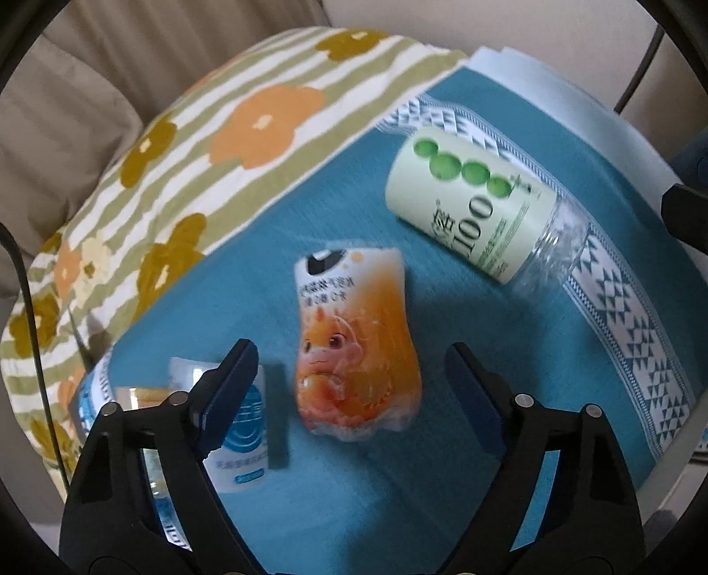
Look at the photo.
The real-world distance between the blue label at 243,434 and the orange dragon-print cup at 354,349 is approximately 7.5 cm.
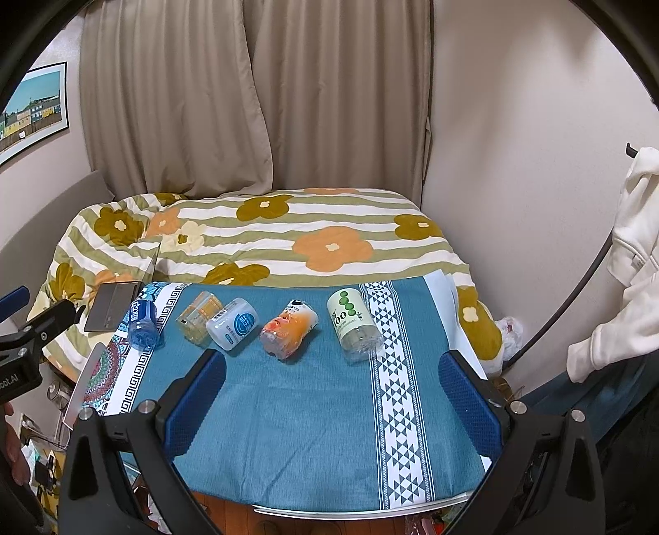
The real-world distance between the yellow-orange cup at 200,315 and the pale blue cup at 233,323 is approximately 6.7 cm.
